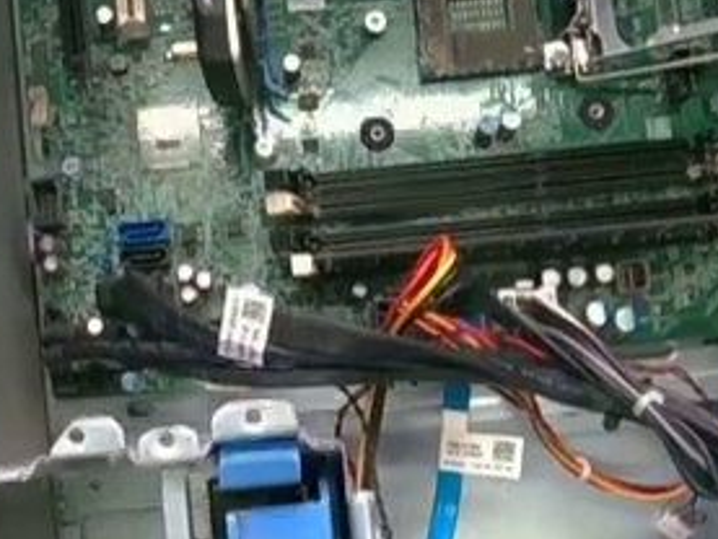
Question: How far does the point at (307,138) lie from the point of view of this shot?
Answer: About 35.8 cm

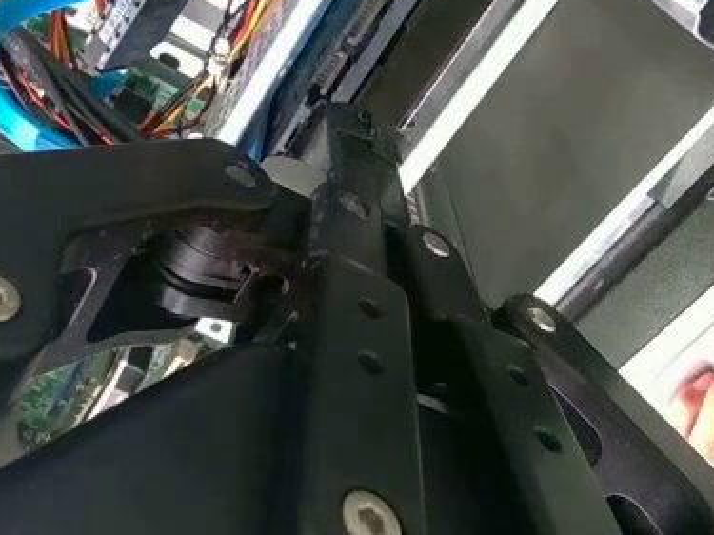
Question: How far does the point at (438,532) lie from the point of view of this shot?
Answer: About 7.8 cm

